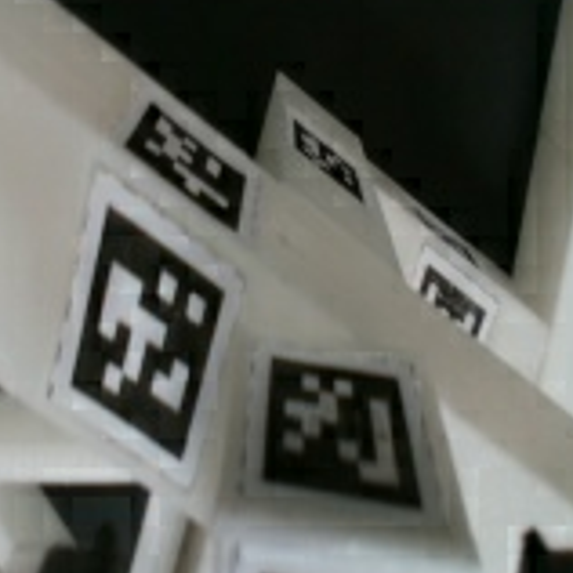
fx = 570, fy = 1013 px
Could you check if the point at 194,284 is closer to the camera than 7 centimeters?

no

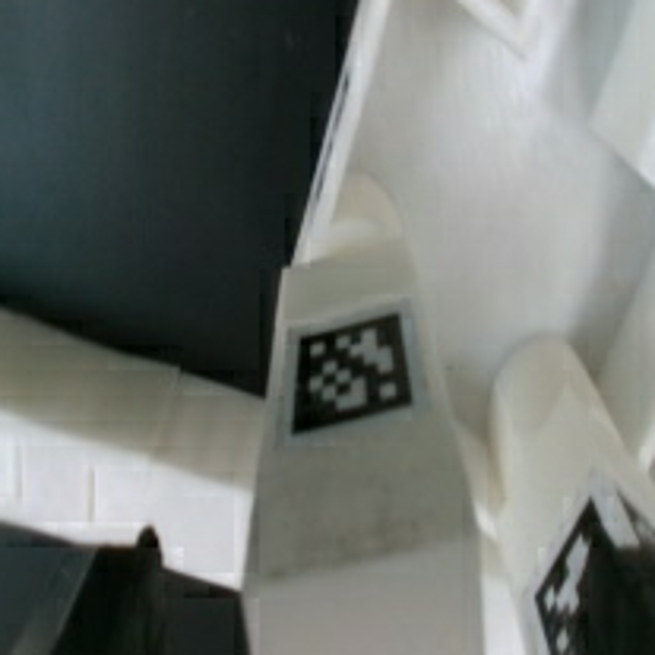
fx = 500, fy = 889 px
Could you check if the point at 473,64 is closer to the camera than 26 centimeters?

yes

